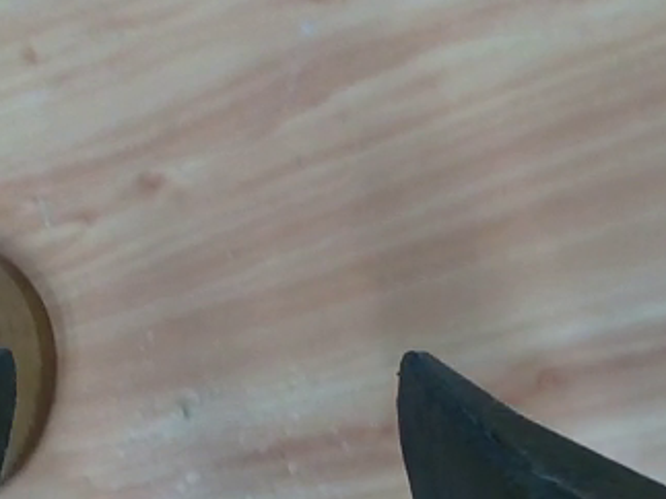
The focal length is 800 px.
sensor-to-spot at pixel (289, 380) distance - 11.0 inches
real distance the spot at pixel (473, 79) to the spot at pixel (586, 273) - 3.1 inches
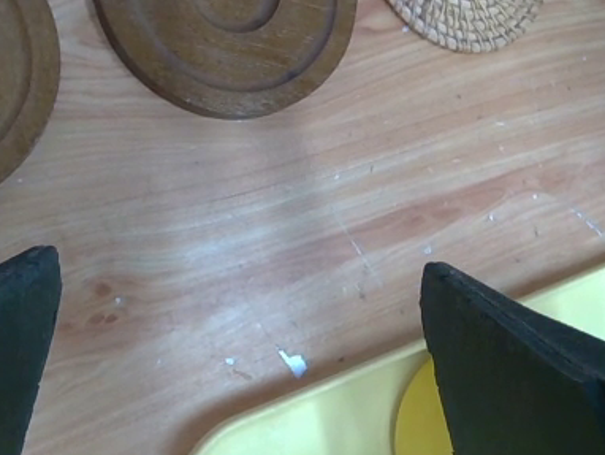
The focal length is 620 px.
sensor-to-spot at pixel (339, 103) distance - 10.6 inches
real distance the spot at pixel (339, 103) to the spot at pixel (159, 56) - 3.3 inches
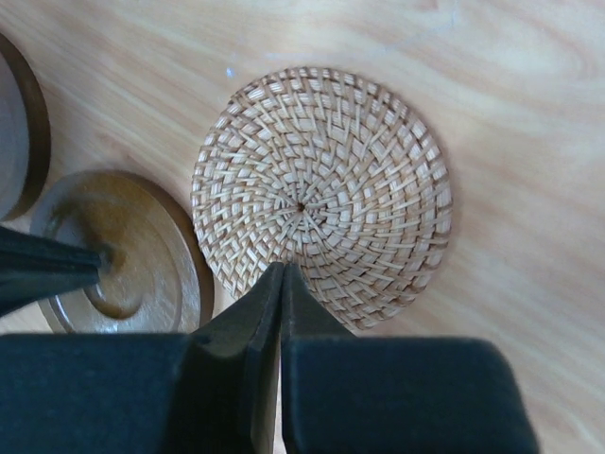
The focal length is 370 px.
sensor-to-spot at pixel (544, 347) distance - 5.1 inches
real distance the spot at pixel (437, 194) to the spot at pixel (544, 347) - 2.7 inches
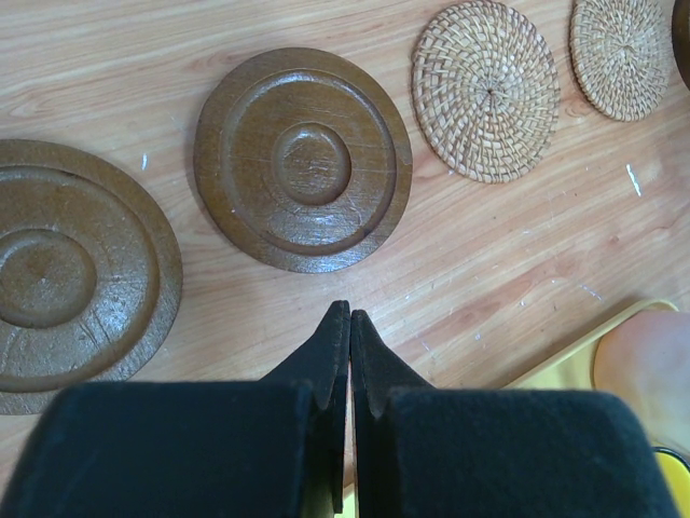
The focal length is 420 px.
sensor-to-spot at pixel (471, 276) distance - 10.1 inches
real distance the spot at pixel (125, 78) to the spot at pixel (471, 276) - 8.2 inches
